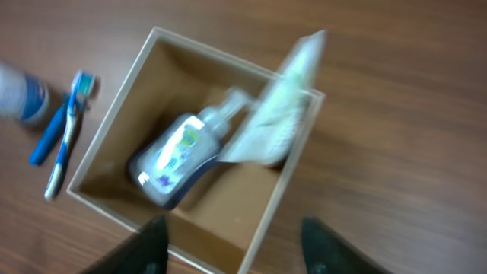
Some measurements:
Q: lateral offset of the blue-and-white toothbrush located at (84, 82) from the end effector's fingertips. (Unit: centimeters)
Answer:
Close to 23.1 cm left.
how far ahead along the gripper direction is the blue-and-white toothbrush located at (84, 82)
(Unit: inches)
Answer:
About 11.1 in, forward only.
